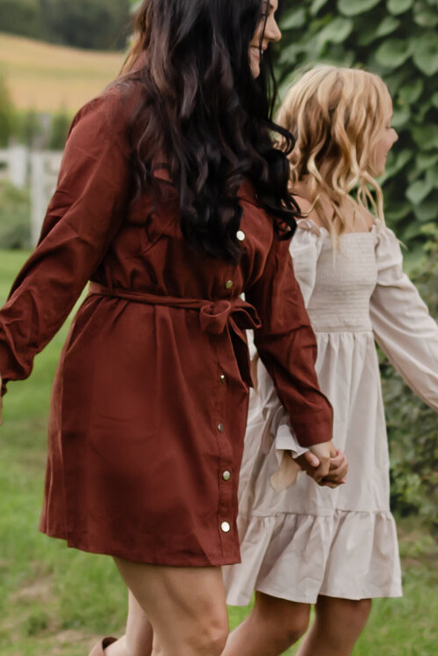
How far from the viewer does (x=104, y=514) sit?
2.86 metres

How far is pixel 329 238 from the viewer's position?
3.45 meters

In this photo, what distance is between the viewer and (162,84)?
2.87 metres

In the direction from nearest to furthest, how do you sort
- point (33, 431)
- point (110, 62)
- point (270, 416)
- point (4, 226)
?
point (270, 416) → point (33, 431) → point (4, 226) → point (110, 62)

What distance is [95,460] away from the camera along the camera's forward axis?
2.88m

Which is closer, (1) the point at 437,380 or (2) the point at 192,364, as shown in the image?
(2) the point at 192,364

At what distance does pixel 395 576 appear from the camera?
3428mm

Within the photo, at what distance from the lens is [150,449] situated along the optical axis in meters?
2.85

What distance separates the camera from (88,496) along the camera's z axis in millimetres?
2871

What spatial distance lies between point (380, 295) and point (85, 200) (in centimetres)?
104

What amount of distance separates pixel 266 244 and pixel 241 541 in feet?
2.34

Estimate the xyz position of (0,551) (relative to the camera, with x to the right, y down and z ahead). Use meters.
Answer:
(-0.91, 0.93, 5.69)

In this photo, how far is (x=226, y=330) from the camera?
294 cm

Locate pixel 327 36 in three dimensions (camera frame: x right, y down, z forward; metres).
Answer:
(0.49, -1.31, 6.14)

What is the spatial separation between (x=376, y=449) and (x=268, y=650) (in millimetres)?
571

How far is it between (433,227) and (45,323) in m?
3.24

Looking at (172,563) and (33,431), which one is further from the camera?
(33,431)

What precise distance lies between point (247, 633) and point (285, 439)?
54cm

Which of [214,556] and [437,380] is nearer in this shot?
[214,556]

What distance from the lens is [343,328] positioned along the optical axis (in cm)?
351

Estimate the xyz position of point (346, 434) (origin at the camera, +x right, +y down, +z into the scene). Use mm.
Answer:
(323, 270, 3490)

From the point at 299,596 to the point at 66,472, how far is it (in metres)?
0.72

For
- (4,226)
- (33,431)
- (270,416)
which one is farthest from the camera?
(4,226)
